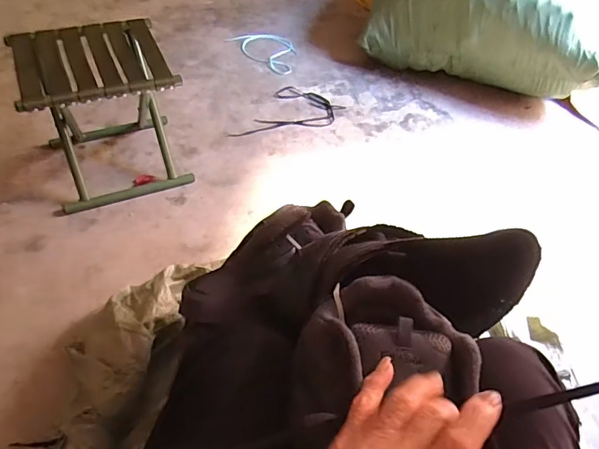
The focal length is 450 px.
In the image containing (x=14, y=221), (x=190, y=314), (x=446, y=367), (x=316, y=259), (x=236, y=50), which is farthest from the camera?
(x=236, y=50)

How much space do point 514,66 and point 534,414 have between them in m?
1.295

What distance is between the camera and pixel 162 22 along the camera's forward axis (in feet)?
5.437

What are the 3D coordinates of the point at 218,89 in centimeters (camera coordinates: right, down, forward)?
(-25.2, -42.0, 140.9)

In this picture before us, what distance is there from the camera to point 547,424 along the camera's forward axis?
1.149 feet

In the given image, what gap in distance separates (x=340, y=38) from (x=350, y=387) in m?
1.594

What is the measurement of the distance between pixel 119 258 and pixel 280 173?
0.462 metres

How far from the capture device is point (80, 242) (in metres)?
0.990

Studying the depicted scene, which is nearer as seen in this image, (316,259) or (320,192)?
(316,259)

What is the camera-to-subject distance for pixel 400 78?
1549 millimetres

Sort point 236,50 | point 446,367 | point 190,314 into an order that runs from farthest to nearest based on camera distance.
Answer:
1. point 236,50
2. point 190,314
3. point 446,367

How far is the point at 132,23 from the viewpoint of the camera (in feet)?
3.391

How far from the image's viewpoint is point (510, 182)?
1.406 m

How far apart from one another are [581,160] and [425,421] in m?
1.447

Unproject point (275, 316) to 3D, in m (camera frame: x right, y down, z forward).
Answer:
(-0.027, 0.102, 0.503)

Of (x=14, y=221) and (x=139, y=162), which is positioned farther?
(x=139, y=162)

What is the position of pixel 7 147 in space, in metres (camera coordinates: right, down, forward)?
(-0.786, -0.208, 1.221)

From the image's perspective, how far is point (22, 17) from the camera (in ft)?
5.300

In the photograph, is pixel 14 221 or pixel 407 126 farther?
pixel 407 126

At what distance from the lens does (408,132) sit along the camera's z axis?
4.503ft

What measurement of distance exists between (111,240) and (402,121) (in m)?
0.907

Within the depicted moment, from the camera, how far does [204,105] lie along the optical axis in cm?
135.0

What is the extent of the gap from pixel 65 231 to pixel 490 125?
123.1cm
